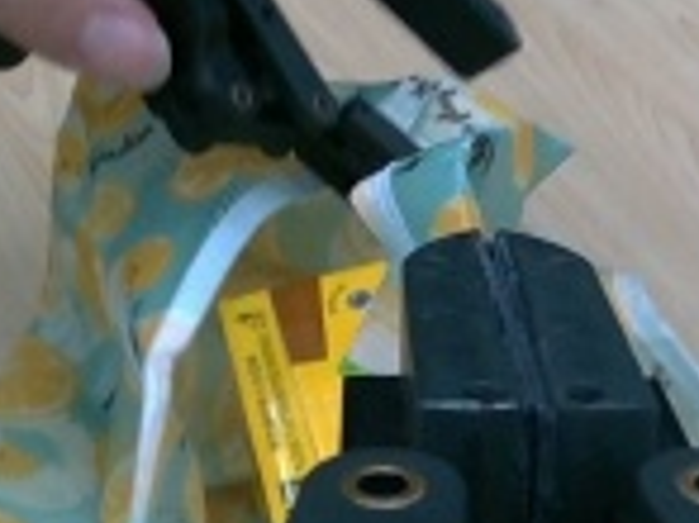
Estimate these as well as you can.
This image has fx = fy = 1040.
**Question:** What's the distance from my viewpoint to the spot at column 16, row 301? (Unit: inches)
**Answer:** 14.8 inches or so.

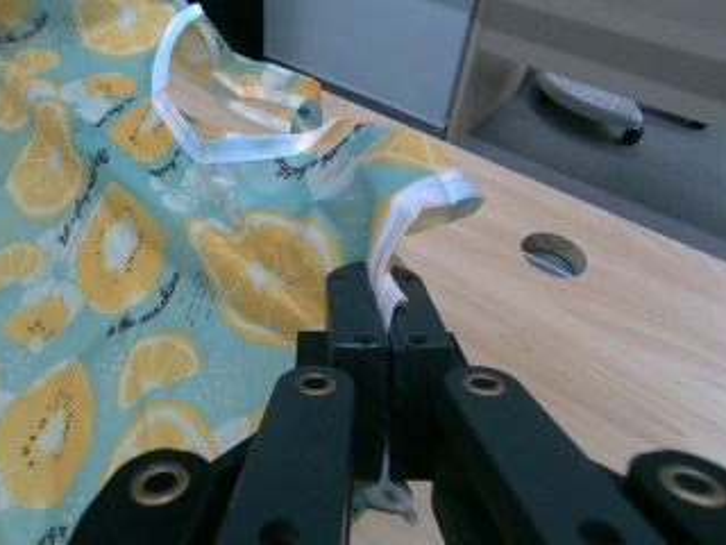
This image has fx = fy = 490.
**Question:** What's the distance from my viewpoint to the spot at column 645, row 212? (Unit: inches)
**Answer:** 56.6 inches or so.

